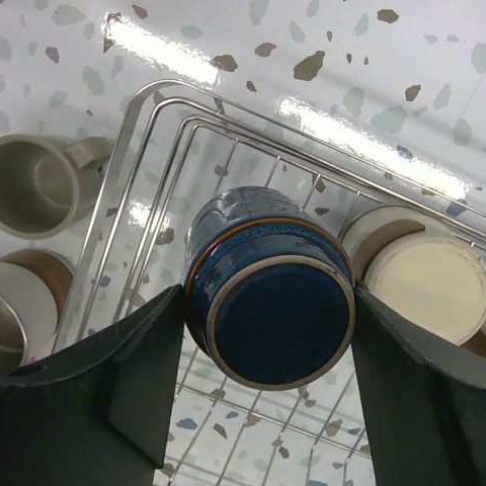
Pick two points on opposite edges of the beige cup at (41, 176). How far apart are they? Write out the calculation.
Physical size: about 6.5 cm
Endpoints: (40, 238), (43, 136)
Size in the image = sqrt((43 - 40)^2 + (238 - 136)^2) = 102 px
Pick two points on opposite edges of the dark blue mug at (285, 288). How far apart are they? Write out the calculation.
Physical size: about 5.7 cm
Endpoints: (185, 288), (351, 288)
Size in the image = 351 - 185 = 166 px
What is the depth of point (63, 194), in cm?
29.2
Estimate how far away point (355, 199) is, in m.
0.296
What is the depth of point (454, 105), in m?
0.277
